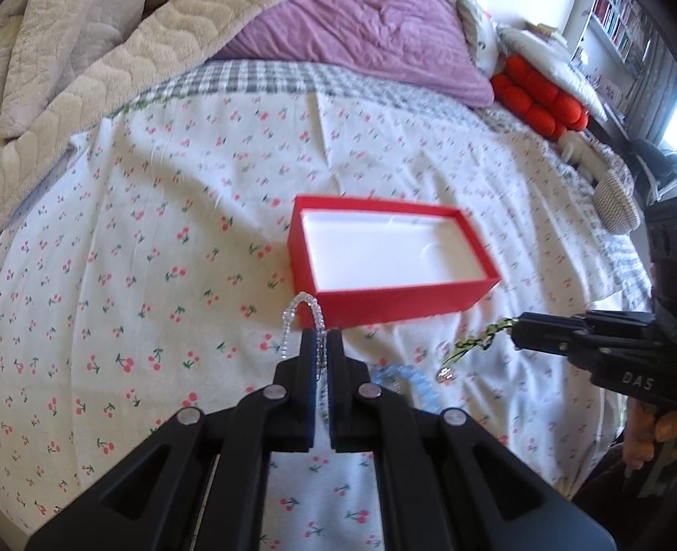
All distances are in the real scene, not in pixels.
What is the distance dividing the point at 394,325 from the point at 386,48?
63.9cm

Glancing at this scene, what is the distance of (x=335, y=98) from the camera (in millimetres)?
356

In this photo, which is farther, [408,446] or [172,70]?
[172,70]

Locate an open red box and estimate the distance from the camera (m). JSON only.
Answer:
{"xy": [390, 268], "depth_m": 0.224}

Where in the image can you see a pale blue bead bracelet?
(404, 377)

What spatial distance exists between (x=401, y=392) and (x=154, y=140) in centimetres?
39.0

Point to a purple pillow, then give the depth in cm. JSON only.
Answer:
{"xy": [354, 34], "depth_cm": 45.7}

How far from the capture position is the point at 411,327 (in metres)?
0.238

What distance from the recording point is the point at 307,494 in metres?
0.147

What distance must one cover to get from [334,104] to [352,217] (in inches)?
9.02

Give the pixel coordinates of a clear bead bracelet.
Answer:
[303,307]

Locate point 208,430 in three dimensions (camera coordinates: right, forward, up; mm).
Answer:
(-36, 64, -45)

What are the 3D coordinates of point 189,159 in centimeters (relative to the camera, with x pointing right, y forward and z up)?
(-16.3, 25.4, 12.8)

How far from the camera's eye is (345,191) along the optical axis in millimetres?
306

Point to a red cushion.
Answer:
(539,97)

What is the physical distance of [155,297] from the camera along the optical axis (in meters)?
0.193

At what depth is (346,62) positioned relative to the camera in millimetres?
483

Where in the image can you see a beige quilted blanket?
[62,75]

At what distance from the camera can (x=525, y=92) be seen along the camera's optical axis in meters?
0.641

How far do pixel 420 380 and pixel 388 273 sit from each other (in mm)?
95

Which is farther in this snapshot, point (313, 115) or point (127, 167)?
point (313, 115)

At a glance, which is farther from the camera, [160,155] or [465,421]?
[160,155]

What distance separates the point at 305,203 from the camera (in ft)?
0.719
